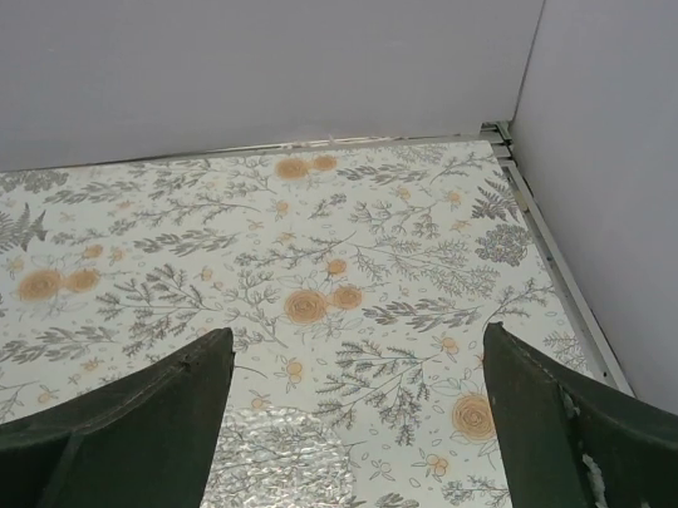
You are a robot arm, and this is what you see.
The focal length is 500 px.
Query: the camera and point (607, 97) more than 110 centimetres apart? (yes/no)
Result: no
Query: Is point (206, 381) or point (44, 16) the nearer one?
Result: point (206, 381)
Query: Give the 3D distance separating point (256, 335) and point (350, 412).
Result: 11.2 centimetres
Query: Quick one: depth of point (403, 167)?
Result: 59.9 centimetres
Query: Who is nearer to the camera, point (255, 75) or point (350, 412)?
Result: point (350, 412)
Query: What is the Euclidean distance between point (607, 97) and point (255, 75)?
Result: 37.7 centimetres
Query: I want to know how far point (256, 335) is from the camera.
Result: 44.7 centimetres
